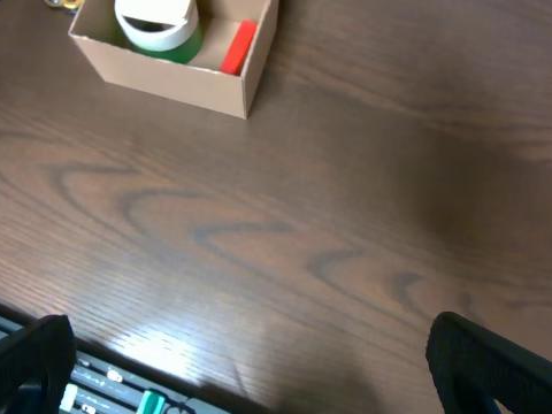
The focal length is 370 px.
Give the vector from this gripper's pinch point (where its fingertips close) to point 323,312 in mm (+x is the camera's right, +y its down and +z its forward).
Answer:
(60, 84, 329)

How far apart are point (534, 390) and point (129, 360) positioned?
419mm

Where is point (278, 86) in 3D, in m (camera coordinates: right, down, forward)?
(0.003, -0.152, 0.472)

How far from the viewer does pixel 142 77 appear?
42.0 cm

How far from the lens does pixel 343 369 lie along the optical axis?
1.356 feet

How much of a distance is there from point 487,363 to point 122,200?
16.75 inches

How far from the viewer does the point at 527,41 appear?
0.50 meters

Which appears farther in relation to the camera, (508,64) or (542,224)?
(508,64)

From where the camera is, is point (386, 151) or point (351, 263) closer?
point (351, 263)

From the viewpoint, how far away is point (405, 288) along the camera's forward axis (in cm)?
43.4

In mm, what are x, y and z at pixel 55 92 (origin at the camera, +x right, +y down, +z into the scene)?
(-283, -147, 455)

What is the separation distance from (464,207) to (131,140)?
40.8 cm

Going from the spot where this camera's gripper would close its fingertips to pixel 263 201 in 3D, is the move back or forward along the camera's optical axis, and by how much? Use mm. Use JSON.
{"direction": "forward", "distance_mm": 349}

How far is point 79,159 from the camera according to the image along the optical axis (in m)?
0.44

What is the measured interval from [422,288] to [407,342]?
6.2 centimetres

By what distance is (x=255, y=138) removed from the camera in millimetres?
458

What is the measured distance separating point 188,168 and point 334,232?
0.19 meters

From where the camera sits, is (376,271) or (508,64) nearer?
(376,271)

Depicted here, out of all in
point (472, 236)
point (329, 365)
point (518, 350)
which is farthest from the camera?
point (472, 236)

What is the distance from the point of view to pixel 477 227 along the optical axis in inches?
17.78

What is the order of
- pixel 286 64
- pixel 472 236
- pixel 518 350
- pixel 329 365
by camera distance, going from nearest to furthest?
pixel 518 350 → pixel 329 365 → pixel 472 236 → pixel 286 64

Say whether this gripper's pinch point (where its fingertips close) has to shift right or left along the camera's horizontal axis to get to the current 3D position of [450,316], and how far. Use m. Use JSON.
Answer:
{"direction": "right", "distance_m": 0.048}

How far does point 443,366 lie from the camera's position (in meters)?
0.09

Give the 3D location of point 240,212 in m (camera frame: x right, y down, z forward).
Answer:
(-0.042, 0.006, 0.440)

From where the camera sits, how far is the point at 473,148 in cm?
47.0

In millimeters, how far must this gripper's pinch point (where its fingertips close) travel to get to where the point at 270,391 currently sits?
351

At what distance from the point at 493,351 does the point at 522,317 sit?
17.30 inches
